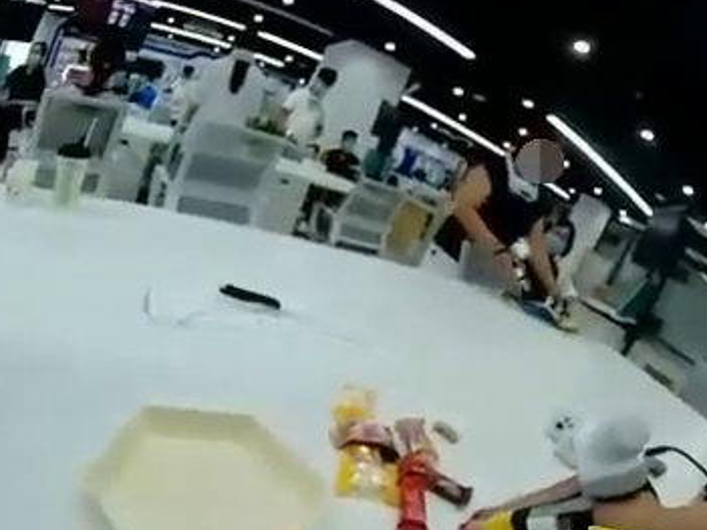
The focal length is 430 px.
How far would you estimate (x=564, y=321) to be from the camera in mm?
1631

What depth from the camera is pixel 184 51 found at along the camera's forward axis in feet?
17.826

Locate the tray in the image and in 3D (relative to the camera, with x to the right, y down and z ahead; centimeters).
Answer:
(198, 486), at (-15.2, 19.3, 33.8)

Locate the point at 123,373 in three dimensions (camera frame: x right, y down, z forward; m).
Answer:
(-0.282, 0.115, 0.451)

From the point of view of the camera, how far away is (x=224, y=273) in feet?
2.791

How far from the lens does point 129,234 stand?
86.0 centimetres

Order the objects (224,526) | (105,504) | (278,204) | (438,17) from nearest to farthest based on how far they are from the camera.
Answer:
(105,504)
(224,526)
(278,204)
(438,17)

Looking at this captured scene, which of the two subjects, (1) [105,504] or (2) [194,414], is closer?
(1) [105,504]

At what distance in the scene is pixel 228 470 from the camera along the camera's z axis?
0.372 m

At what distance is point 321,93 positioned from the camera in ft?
13.837

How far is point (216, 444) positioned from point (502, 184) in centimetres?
161.9

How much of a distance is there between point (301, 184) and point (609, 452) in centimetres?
293.1

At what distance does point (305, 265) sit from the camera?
110.3cm

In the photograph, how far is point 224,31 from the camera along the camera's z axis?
18.171 ft

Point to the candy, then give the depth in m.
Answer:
(413, 502), 0.401 m

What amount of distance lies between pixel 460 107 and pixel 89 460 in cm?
577.3

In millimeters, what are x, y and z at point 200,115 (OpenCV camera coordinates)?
(-890, -863, 2232)

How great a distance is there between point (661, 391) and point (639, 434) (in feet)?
4.849

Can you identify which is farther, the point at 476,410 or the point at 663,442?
the point at 663,442
